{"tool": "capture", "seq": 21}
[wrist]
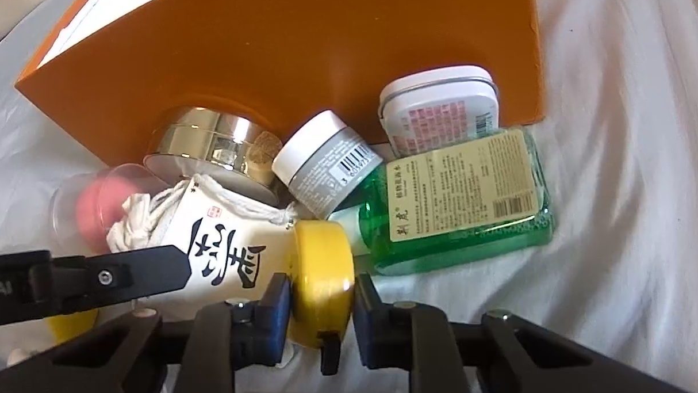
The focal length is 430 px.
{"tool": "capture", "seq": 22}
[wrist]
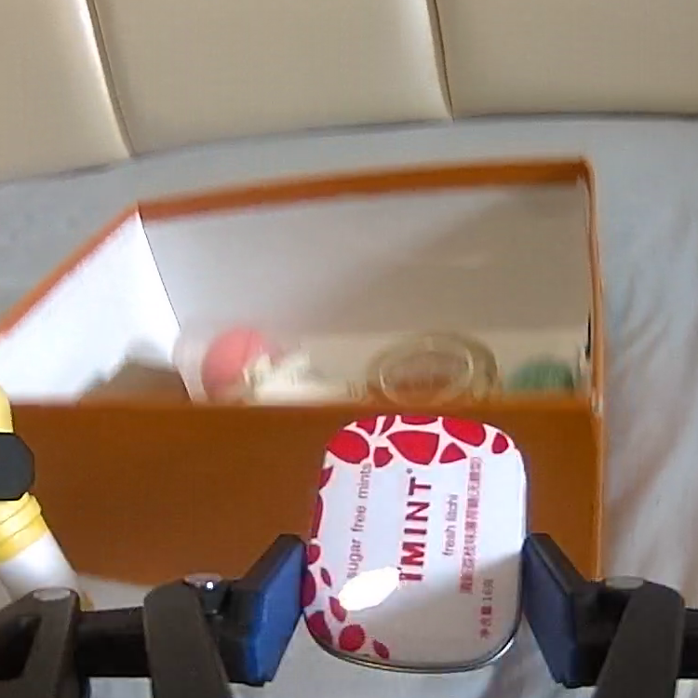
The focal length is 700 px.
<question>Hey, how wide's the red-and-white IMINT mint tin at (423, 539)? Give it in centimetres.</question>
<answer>roughly 4.1 centimetres</answer>
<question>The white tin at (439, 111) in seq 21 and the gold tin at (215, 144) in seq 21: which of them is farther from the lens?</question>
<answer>the gold tin</answer>
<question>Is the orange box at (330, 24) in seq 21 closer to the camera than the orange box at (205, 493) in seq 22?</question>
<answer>yes</answer>
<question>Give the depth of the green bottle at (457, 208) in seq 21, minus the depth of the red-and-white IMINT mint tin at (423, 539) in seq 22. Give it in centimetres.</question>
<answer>2.5 centimetres</answer>
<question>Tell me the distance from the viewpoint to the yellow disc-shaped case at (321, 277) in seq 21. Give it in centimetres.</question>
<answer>roughly 12.5 centimetres</answer>
